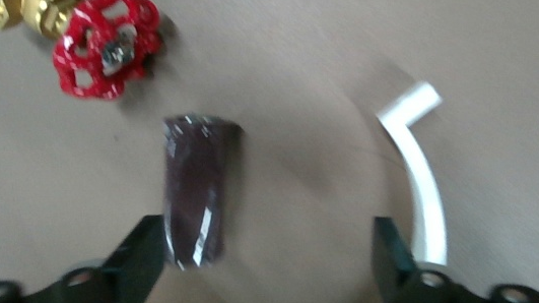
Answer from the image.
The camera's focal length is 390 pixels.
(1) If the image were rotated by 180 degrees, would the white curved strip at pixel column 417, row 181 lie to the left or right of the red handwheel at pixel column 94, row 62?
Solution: left
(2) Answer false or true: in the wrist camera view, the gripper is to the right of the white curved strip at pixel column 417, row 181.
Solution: false
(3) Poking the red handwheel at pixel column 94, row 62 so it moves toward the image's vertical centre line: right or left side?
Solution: left
